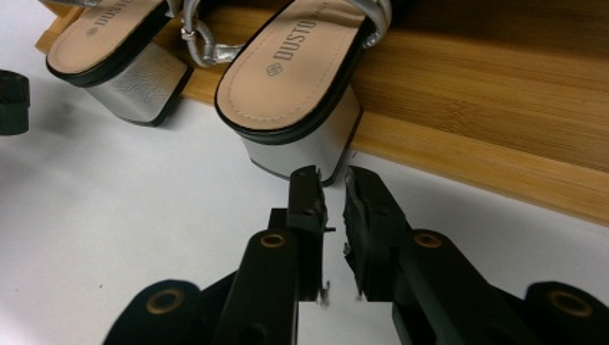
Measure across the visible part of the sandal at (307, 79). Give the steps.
Real size ~ 5.9 cm
Endpoints: (235, 57), (353, 94)
Size in the image = sqrt((353 - 235)**2 + (94 - 57)**2) = 124 px
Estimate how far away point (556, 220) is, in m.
0.140
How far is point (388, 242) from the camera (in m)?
0.075
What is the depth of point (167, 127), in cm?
21.9
